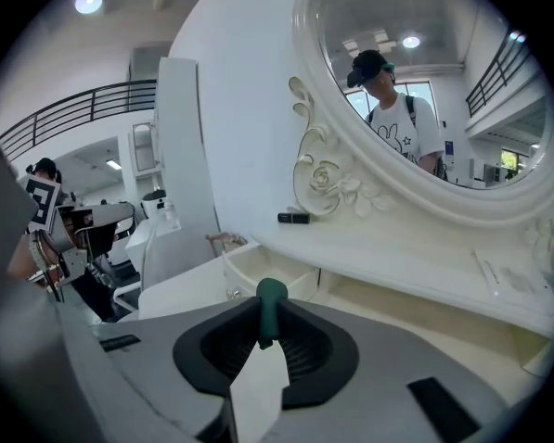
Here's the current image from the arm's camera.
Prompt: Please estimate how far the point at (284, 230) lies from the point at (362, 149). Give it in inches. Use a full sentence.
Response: Between the point at (284, 230) and the point at (362, 149), the distance is 8.0 inches.

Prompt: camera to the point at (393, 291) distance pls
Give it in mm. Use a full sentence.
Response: The point at (393, 291) lies at roughly 192 millimetres from the camera.

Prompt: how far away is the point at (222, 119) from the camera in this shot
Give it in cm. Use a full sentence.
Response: From the viewpoint of this photo, the point at (222, 119) is 53.2 centimetres away.

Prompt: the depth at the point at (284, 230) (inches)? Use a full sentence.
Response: The z-distance from the camera to the point at (284, 230) is 11.3 inches.

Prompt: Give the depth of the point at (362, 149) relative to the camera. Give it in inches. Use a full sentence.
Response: The depth of the point at (362, 149) is 7.5 inches.

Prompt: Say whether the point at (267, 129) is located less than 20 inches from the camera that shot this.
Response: Yes

